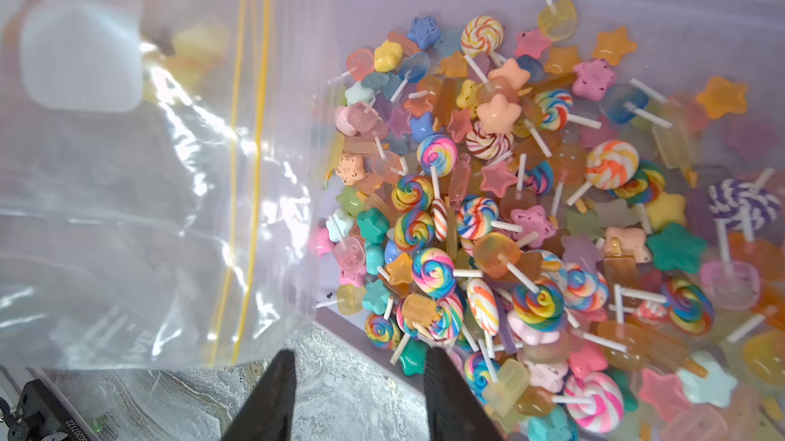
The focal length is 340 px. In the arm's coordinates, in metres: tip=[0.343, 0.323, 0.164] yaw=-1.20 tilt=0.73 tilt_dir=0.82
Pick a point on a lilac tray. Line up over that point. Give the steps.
Lilac tray: pixel (703, 33)
Where the gripper would land: (428, 302)
Gap right in the picture ≈ 0.156 m
Gap up in the picture ≈ 0.143 m
Picture right, in the arm's axes = (cos(yaw), sin(yaw)) = (cos(-1.20), sin(-1.20)) = (0.362, -0.932)
Picture up, in the arm's axes = (-sin(yaw), cos(yaw)) = (0.932, 0.362)
Move = gap right * picture right + gap up * picture up = 0.156 * (0.362, -0.932) + 0.143 * (0.932, 0.362) = (0.190, -0.094) m
New position = tip + move = (0.343, 0.323) + (0.190, -0.094) = (0.533, 0.229) m
Length of the move = sqrt(0.190^2 + (-0.094)^2) = 0.212 m
Lined up already (within 0.02 m)? 0.212 >= 0.02, so no
